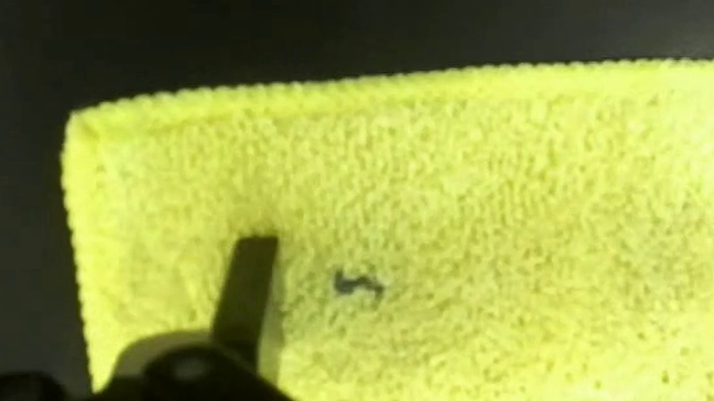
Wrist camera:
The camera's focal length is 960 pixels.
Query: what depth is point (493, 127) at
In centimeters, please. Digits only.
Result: 16.6
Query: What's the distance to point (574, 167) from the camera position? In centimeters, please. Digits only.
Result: 16.9
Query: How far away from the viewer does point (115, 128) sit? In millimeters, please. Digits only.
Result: 157
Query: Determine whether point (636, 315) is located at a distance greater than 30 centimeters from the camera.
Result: No.
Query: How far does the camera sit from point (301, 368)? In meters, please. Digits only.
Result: 0.171
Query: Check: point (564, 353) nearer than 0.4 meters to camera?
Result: Yes.
